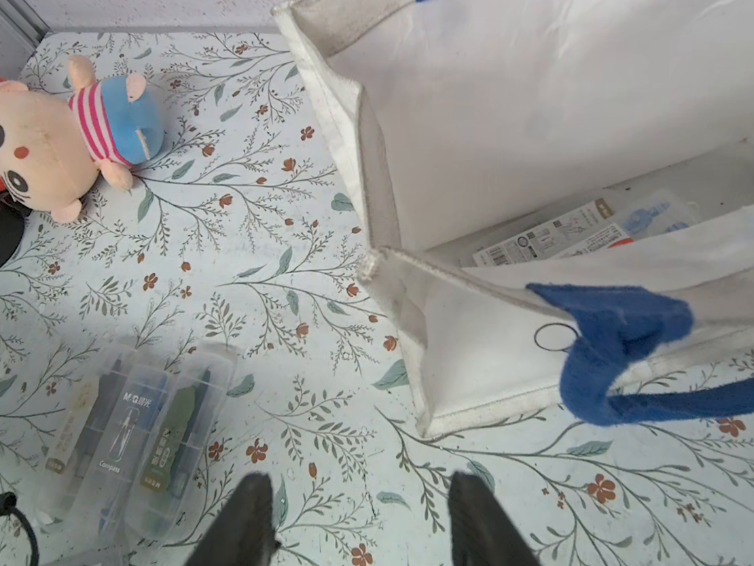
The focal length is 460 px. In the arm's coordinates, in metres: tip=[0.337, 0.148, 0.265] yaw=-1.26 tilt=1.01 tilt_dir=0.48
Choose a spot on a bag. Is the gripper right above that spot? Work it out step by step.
Bag: pixel (721, 23)
Spot straight below the gripper: (459, 520)
Error right in the picture ≈ 0.187 m
Error up in the picture ≈ 0.237 m
Picture right, in the arm's axes = (cos(yaw), sin(yaw)) = (cos(-1.26), sin(-1.26)) = (0.306, -0.952)
Picture up, in the arm's axes = (-sin(yaw), cos(yaw)) = (0.952, 0.306)
Move = error right × picture right + error up × picture up = 0.187 × (0.306, -0.952) + 0.237 × (0.952, 0.306) = (0.283, -0.106) m
New position = tip + move = (0.337, 0.148) + (0.283, -0.106) = (0.620, 0.042) m
Length of the move = √(0.283² + (-0.106)²) = 0.302 m
Lined up (within 0.02 m)? 0.302 ≥ 0.02, so no
